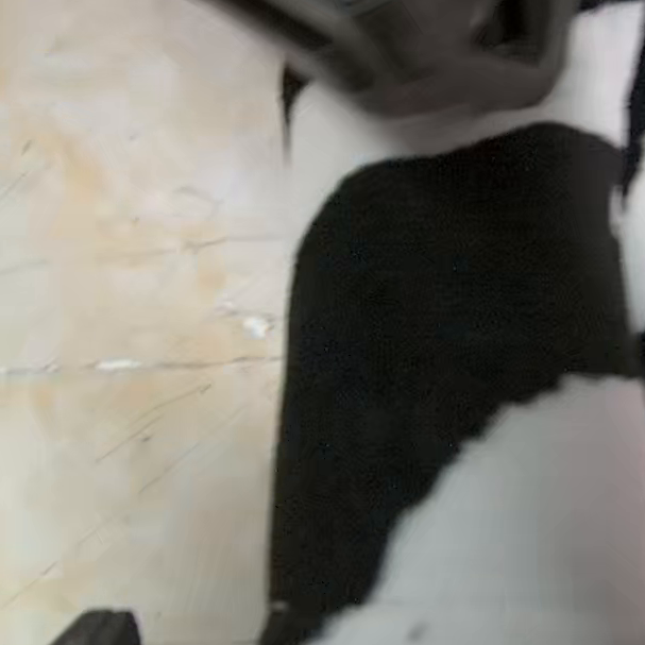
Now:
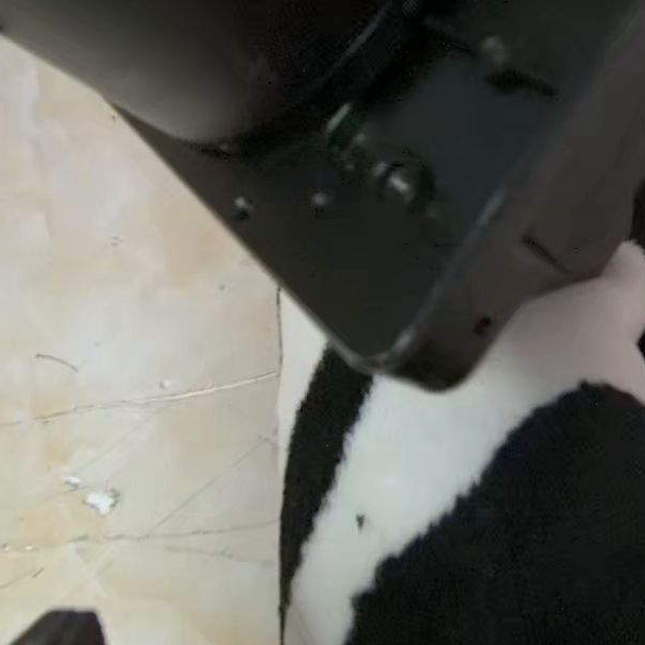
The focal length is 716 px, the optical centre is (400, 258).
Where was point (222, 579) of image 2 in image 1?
hidden
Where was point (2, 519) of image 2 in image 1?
[165, 338]
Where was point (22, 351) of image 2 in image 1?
[165, 184]
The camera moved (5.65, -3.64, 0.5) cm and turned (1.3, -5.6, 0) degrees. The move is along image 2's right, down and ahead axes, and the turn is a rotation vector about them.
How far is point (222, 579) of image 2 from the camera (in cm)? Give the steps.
Same point in image 1: hidden, so can't triangulate
Depth by eye: about 17.7 cm
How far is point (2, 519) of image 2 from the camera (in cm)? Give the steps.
Same point in image 1: (165, 338)
Lens distortion: small, but non-square pixels can throw off triangulation
Depth by eye: about 17.2 cm
